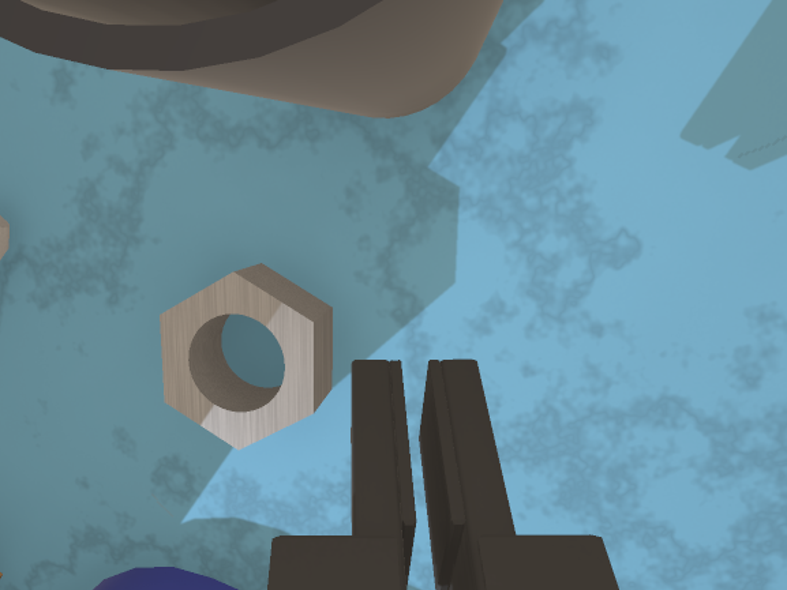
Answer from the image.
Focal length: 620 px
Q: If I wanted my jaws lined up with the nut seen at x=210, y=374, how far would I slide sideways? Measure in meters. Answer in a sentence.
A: The arm's lateral step to align the jaws with the nut seen at x=210, y=374 is 0.048 meters left.
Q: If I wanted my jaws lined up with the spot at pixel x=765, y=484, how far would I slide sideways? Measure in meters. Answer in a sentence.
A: The arm's lateral step to align the jaws with the spot at pixel x=765, y=484 is 0.090 meters right.
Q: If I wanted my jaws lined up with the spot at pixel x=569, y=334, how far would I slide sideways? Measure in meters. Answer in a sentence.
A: The arm's lateral step to align the jaws with the spot at pixel x=569, y=334 is 0.043 meters right.
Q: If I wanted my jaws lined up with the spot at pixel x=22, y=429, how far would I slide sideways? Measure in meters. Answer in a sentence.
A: The arm's lateral step to align the jaws with the spot at pixel x=22, y=429 is 0.111 meters left.
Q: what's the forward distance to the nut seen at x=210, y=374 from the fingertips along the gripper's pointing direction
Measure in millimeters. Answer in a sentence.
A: Counting only the direction the gripper points, the nut seen at x=210, y=374 is ahead of the jaw tips by 33 millimeters.
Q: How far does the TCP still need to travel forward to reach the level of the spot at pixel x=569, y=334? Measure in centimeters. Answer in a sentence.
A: The remaining forward travel before the fingers are even with the spot at pixel x=569, y=334 is 3.3 centimeters.
